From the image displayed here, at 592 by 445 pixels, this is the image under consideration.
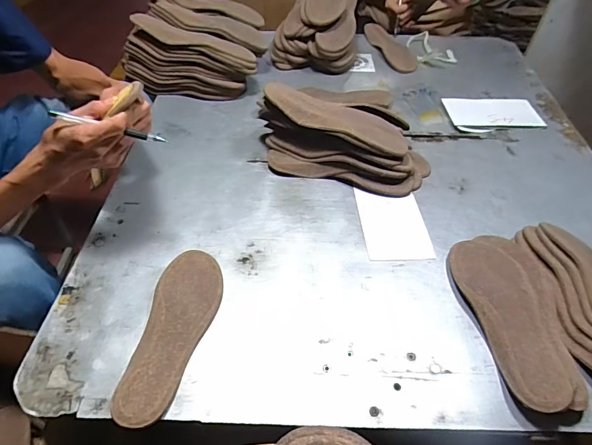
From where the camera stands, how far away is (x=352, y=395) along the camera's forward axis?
469 mm

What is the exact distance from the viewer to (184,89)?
34.75 inches

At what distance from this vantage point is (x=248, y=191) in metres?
0.691

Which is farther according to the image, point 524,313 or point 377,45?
point 377,45

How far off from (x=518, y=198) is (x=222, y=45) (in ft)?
2.099

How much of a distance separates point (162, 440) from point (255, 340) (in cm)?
21.8

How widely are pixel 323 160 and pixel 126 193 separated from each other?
34.3 cm

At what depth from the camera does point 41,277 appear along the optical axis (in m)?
0.581

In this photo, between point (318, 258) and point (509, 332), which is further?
point (318, 258)

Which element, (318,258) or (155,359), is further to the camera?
(318,258)

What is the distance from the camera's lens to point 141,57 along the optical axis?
0.843 metres

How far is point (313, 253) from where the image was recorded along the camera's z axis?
60.0 cm

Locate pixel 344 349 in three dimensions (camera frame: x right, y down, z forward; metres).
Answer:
(0.061, 0.160, 0.504)

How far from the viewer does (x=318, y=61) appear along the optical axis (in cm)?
94.4

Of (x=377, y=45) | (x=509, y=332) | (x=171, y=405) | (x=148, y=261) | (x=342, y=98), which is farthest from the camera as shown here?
(x=377, y=45)

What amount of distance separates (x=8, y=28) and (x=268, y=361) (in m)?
0.712

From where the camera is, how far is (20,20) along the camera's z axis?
2.301 feet

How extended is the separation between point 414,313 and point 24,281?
540mm

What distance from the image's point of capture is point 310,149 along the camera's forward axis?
697mm

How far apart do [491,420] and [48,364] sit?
0.523 meters

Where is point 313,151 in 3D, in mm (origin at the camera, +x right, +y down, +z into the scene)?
(30, -123, 698)

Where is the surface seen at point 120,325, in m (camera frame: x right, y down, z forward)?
(-0.227, 0.133, 0.516)

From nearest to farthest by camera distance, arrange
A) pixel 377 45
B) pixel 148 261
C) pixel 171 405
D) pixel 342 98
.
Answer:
pixel 171 405, pixel 148 261, pixel 342 98, pixel 377 45
